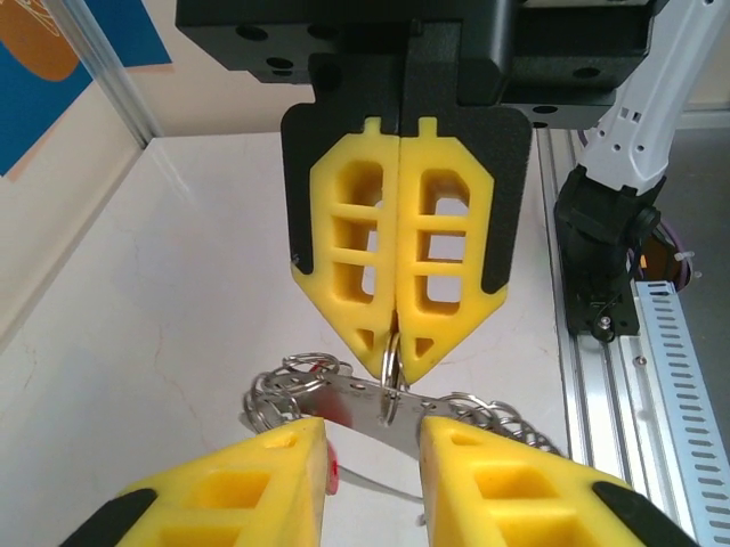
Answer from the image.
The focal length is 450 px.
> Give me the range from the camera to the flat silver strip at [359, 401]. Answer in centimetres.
Approx. 12 cm
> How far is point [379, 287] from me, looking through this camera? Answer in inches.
Approx. 4 in
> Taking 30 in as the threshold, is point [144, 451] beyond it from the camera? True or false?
False
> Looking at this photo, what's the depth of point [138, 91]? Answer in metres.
Approx. 0.83 m
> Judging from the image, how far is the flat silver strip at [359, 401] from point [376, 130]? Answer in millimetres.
Approx. 69 mm
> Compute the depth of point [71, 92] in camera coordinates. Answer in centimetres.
Approx. 74 cm
